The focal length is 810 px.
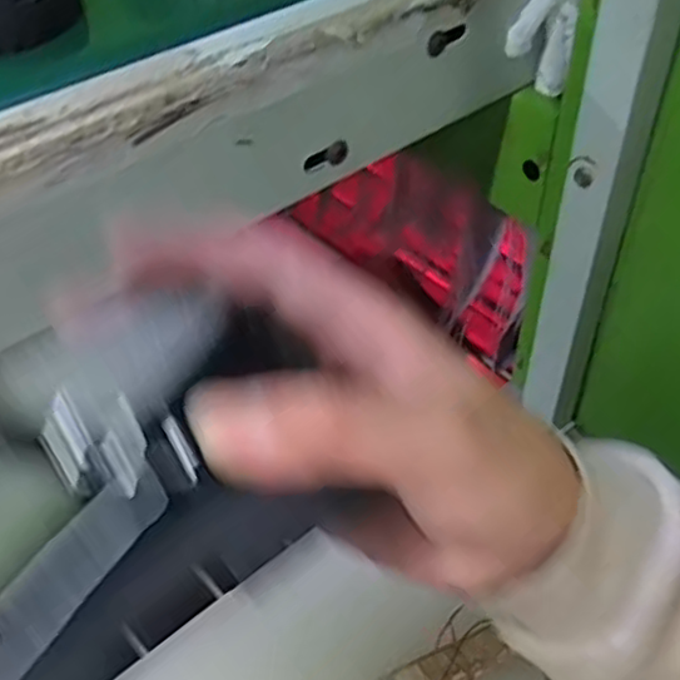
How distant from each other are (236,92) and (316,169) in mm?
76

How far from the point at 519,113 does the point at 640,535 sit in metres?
0.320

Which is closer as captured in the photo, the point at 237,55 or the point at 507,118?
the point at 237,55

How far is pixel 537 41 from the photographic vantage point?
492mm

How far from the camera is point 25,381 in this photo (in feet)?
0.922

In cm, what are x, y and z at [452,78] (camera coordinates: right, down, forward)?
(6.4, -14.7, 46.2)

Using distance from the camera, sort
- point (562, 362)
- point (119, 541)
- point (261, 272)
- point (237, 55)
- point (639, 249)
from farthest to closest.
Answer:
point (562, 362)
point (639, 249)
point (237, 55)
point (261, 272)
point (119, 541)

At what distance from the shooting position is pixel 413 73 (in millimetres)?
442

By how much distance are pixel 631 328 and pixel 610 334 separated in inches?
0.69

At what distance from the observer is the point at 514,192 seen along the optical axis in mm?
550

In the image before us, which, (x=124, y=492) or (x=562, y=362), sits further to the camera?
(x=562, y=362)

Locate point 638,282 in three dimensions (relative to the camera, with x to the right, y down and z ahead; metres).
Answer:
(0.185, -0.036, 0.497)

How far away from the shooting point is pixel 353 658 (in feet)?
1.672

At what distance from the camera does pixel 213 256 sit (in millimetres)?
259

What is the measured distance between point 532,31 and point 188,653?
43.1cm

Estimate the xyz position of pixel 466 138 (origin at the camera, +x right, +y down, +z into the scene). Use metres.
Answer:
(0.087, -0.138, 0.561)

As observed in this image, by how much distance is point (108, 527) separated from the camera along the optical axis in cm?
23.2

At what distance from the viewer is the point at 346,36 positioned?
39.5 cm

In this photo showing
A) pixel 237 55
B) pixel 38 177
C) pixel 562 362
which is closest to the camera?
pixel 38 177

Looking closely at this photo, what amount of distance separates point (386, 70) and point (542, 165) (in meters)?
0.144

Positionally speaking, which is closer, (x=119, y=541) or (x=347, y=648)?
(x=119, y=541)

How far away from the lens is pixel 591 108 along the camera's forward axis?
1.429 feet

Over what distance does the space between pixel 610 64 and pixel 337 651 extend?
14.97 inches
